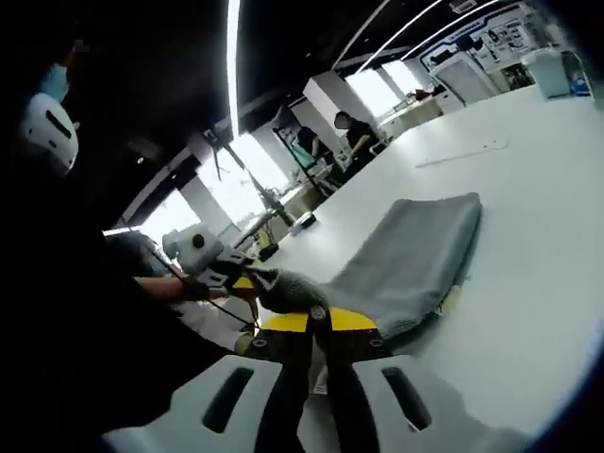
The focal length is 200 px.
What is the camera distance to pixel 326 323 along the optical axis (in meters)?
0.096

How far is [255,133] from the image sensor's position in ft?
14.589

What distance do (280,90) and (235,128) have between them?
52.29 inches

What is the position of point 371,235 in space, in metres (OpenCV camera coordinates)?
(0.099, 0.027, 0.331)

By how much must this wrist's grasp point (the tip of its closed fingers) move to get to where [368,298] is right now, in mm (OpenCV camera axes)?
(58, 44, 102)

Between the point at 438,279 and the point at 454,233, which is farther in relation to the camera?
the point at 454,233

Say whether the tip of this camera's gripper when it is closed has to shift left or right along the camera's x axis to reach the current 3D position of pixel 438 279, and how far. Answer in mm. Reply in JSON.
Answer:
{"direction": "right", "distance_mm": 119}

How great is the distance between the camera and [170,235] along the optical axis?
0.256 m

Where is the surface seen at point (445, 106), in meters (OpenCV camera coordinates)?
(1.767, -1.512, 1.902)

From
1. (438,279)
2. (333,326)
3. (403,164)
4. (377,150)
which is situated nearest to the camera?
(333,326)

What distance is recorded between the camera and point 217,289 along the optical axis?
9.47 inches

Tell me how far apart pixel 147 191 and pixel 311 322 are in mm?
4745

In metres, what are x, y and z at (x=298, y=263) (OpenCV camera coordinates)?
(-0.038, 0.116, 0.512)

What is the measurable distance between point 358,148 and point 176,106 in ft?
8.822

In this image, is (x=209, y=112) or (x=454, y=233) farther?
(x=209, y=112)

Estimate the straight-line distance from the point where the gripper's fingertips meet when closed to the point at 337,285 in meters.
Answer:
0.166

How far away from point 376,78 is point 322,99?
2.254 meters

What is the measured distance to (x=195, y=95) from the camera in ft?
7.193

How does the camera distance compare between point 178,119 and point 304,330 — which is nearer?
point 304,330

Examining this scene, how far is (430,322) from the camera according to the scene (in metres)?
0.153

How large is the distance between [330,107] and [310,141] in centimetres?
169.1

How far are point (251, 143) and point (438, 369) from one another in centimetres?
500.3

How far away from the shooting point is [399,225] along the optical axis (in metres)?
0.310

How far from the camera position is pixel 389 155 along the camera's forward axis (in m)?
0.862

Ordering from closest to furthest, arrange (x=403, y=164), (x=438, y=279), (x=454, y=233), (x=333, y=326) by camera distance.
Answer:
(x=333, y=326) → (x=438, y=279) → (x=454, y=233) → (x=403, y=164)

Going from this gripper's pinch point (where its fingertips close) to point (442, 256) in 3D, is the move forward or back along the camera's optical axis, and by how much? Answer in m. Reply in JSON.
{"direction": "forward", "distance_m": 0.069}

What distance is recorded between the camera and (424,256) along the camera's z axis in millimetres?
225
